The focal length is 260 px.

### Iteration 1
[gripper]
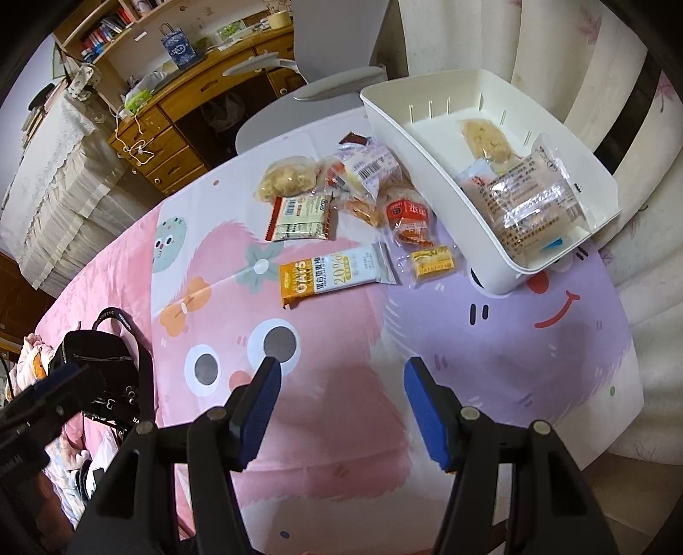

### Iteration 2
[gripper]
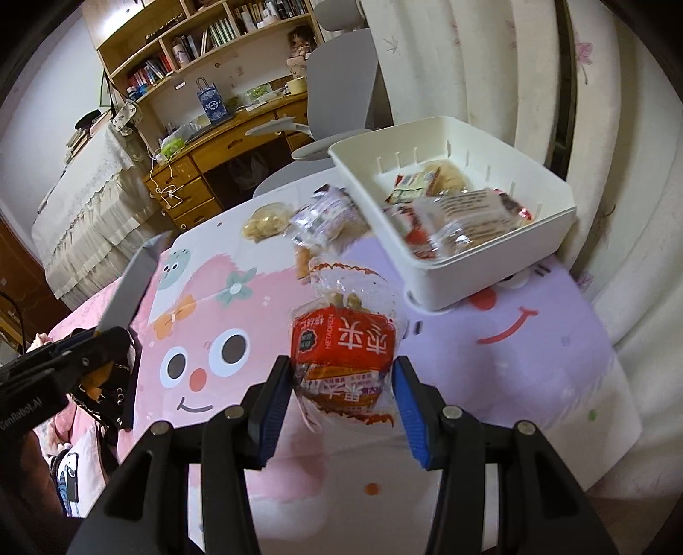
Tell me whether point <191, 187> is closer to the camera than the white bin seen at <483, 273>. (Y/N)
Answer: N
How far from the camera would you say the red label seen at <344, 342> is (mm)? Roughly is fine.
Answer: 105
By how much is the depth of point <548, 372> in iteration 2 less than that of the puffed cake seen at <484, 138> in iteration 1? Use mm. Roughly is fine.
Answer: 90
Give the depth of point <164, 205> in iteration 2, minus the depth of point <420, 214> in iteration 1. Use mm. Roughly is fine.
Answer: 921
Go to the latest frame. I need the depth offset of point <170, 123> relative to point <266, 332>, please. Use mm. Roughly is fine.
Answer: 897
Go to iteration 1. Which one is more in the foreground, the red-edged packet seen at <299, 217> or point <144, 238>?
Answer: red-edged packet seen at <299, 217>
